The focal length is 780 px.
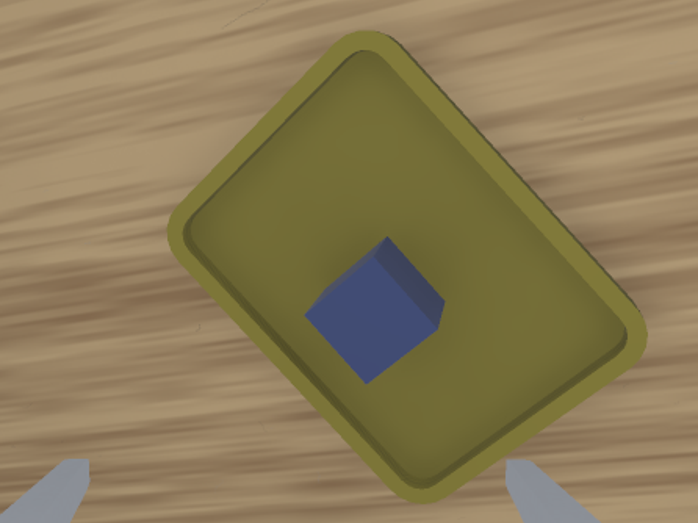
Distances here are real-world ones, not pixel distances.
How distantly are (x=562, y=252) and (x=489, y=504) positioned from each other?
0.311 ft

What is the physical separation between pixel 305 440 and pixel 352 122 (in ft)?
0.373

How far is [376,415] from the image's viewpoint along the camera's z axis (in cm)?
26.8

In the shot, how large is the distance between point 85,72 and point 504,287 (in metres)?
0.156

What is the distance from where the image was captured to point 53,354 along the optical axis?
29.1cm

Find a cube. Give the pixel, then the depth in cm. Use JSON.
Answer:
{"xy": [377, 310], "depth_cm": 22.9}

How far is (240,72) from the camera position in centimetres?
25.1

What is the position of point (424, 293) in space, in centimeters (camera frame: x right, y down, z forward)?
(2.3, 1.0, 24.1)

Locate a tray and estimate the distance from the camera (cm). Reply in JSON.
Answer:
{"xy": [451, 223], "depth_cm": 24.7}

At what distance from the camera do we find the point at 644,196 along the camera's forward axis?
23.8 centimetres

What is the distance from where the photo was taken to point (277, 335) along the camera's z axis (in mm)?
266

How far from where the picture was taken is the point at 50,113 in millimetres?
267

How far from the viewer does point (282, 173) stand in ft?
0.832

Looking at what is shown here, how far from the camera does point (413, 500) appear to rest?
0.265 metres

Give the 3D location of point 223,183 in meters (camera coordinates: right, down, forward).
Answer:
(-0.041, -0.025, 0.252)
